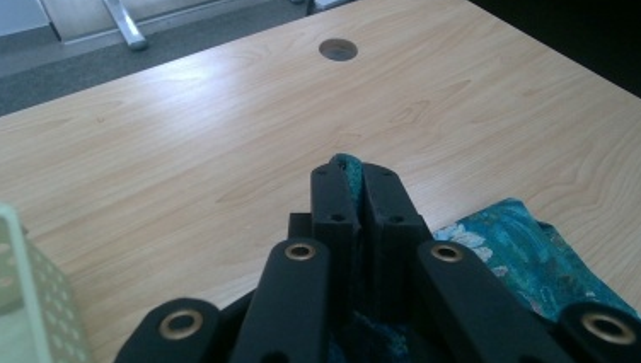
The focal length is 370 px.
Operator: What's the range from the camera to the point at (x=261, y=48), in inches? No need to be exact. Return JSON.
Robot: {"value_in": 18}
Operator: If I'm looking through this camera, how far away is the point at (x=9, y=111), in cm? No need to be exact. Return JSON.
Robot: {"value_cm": 122}
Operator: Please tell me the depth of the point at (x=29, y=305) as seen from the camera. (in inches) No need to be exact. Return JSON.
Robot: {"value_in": 7}
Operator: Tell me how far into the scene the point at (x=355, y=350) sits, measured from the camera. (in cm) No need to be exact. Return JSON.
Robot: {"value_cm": 9}
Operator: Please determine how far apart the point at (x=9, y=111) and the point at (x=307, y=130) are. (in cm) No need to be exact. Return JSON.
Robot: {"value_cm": 135}
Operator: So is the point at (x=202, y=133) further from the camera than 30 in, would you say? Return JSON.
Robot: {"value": false}
